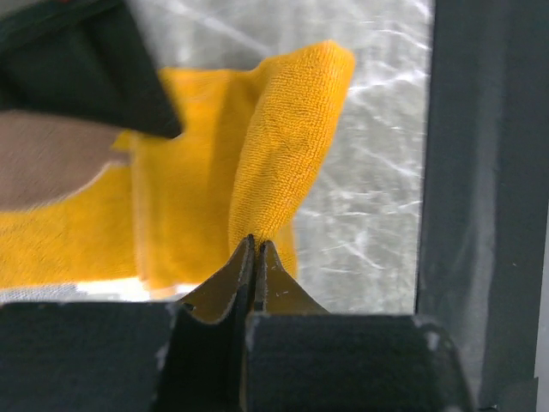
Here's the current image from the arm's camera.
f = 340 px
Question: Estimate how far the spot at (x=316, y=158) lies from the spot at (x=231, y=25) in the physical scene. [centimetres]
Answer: 11.3 cm

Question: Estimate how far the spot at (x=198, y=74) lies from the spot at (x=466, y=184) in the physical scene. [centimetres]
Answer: 20.8 cm

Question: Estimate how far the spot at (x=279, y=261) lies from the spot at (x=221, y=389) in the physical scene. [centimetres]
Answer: 5.7 cm

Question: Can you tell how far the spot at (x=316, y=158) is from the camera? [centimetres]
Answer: 14.9 cm

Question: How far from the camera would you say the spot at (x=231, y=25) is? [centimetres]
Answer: 20.3 cm

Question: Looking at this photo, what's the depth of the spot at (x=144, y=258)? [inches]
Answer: 7.7 in

